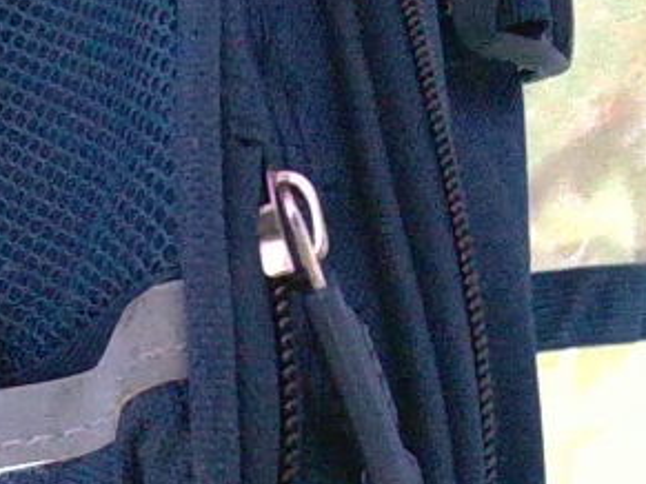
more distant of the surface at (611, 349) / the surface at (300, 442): The surface at (611, 349)
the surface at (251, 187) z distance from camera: 90 millimeters
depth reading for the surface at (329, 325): 89 millimeters
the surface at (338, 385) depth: 90 millimeters
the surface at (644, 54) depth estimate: 299 millimeters
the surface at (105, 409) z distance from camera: 98 millimeters
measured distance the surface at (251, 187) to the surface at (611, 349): 220 millimeters
